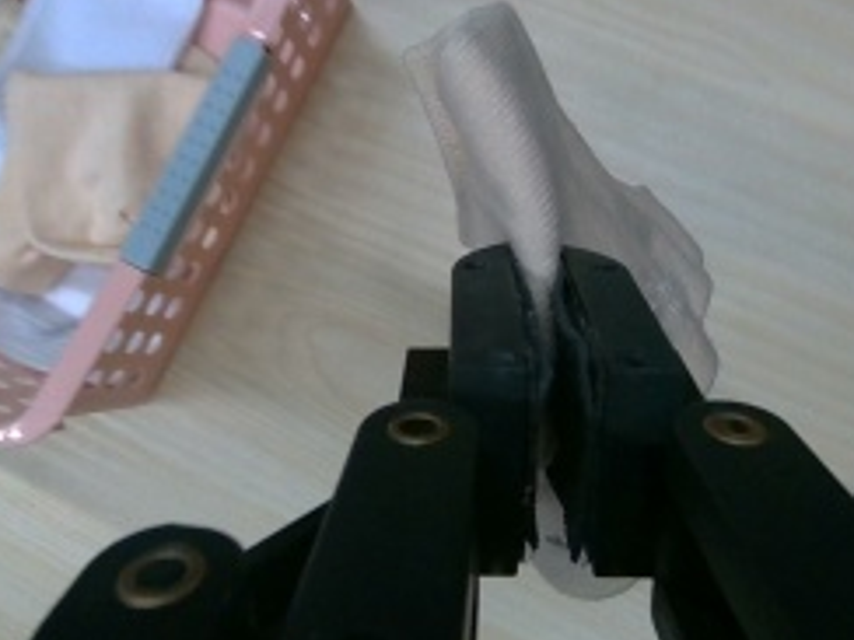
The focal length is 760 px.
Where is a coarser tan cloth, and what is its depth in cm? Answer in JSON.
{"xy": [96, 127], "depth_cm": 28.2}
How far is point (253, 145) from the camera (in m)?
0.291
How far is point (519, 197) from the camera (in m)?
0.111
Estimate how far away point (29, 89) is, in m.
0.279
